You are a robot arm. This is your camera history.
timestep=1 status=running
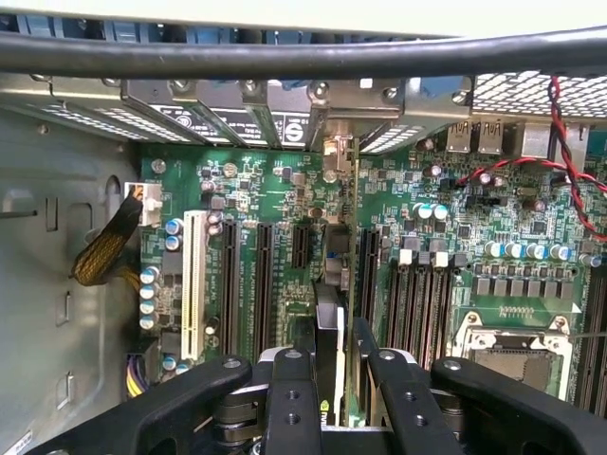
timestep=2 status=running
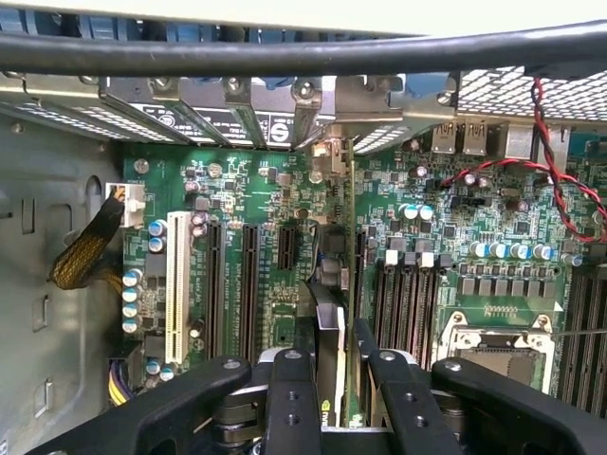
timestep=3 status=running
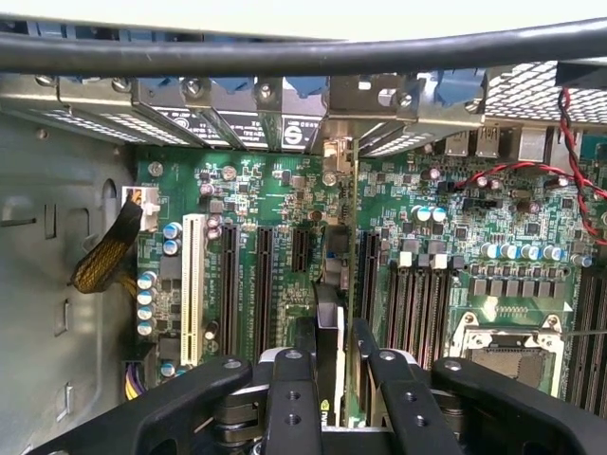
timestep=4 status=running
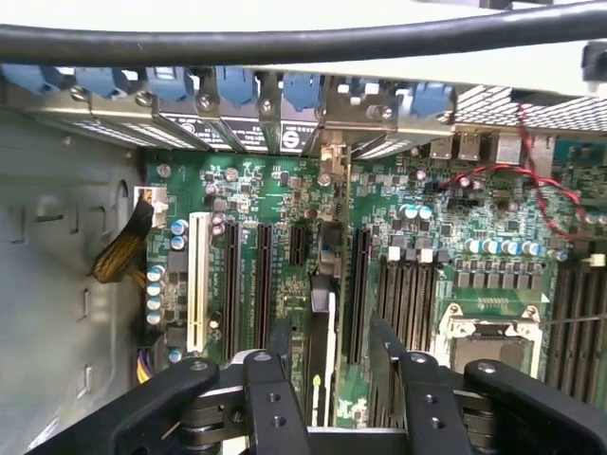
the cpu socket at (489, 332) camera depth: 253 millimetres
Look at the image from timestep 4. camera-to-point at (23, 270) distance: 135 millimetres
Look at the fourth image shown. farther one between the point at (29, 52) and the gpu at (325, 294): the gpu at (325, 294)
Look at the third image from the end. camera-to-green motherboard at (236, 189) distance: 217 millimetres
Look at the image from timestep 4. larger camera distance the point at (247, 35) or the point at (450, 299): the point at (450, 299)
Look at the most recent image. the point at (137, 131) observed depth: 154 millimetres
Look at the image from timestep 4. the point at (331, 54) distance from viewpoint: 78 millimetres
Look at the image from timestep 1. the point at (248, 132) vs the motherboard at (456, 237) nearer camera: the point at (248, 132)
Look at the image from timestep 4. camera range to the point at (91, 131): 155 millimetres
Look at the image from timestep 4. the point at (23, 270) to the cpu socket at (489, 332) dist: 264 millimetres
